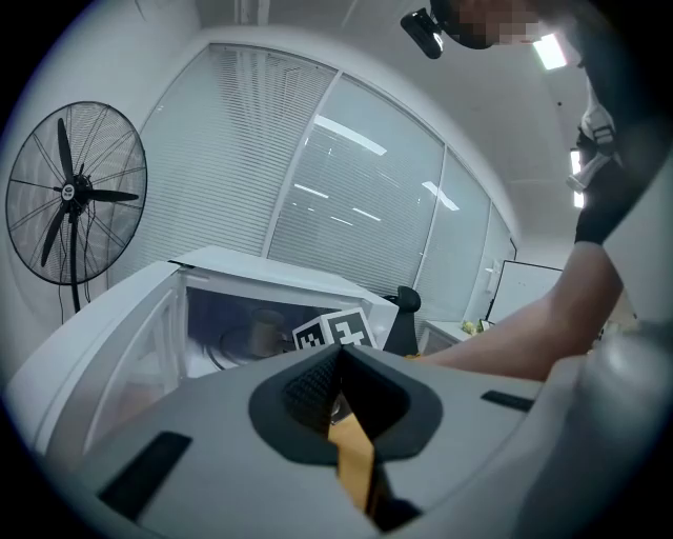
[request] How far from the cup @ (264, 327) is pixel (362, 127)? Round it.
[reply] approx. 122 cm
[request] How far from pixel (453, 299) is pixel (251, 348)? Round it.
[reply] approx. 181 cm
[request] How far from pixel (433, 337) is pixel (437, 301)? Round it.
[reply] approx. 33 cm
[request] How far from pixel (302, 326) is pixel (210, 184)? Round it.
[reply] approx. 92 cm
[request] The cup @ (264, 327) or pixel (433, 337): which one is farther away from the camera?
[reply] pixel (433, 337)
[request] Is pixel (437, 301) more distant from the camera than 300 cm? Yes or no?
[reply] no
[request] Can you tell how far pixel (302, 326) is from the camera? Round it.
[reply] approx. 20 cm
